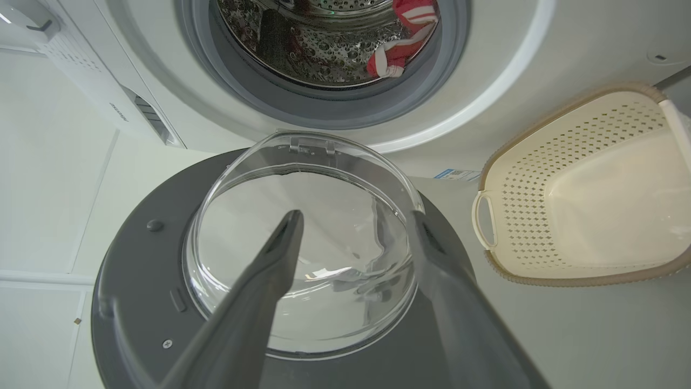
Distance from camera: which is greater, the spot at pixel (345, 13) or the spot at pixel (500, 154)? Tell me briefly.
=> The spot at pixel (345, 13) is further.
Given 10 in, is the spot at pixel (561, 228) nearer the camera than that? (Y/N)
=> N
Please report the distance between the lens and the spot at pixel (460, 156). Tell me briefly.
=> Estimated at 19.1 in.
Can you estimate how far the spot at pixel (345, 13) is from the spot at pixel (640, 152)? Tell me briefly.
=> They're about 25.3 in apart.
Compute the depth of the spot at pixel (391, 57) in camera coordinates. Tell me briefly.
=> 15.7 in from the camera.
